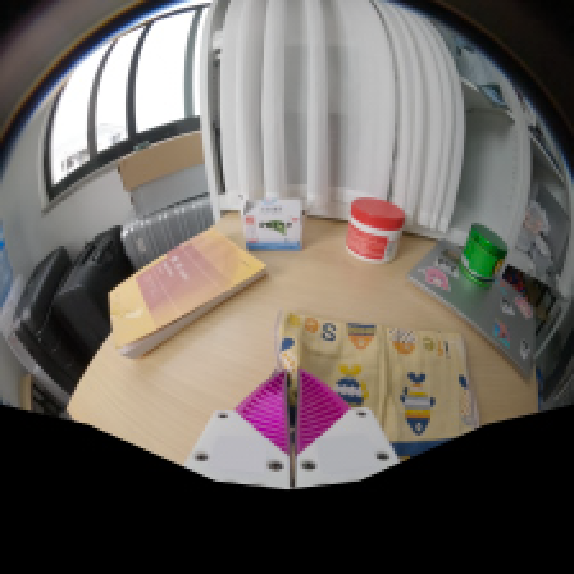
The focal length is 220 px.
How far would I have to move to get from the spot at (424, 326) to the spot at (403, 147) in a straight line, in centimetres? The 3D distance between the spot at (424, 326) and the spot at (403, 147) comes to 29.1 centimeters.
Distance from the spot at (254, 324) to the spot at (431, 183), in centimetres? The estimated distance from the spot at (254, 324) to the spot at (431, 183) is 39.3 centimeters.
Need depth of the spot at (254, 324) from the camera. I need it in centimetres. The range from the camera to the spot at (254, 324) is 28.0 centimeters.
